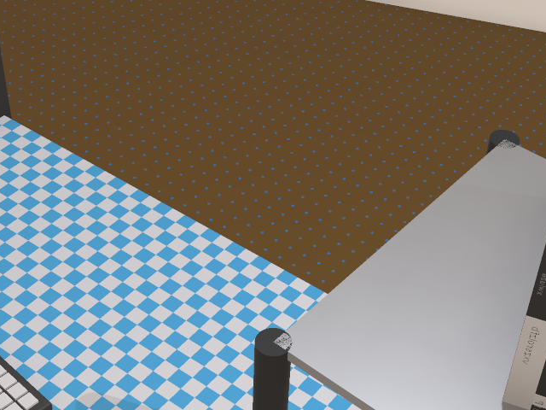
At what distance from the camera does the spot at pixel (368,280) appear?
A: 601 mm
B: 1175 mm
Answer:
A
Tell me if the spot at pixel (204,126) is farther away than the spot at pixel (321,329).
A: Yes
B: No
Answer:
A
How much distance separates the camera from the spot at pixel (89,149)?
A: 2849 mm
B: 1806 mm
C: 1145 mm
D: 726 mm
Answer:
A
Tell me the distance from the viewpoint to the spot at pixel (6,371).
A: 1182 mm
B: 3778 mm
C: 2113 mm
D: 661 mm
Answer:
A
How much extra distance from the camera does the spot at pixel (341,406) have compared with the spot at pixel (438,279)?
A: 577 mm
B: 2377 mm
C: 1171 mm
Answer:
A
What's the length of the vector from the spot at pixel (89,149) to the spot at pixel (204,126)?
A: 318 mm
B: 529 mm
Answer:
A
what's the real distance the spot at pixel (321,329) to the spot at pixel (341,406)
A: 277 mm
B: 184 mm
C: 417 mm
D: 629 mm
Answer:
D
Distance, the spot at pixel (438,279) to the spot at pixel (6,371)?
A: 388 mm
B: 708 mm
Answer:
B
